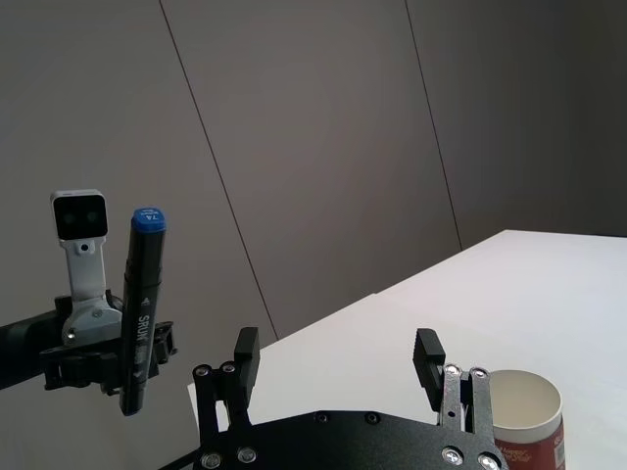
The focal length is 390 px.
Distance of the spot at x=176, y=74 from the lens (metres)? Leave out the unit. 1.405
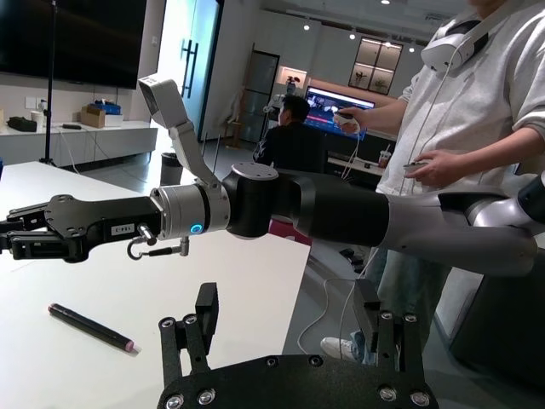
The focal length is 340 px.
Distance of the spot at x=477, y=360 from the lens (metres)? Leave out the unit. 1.626
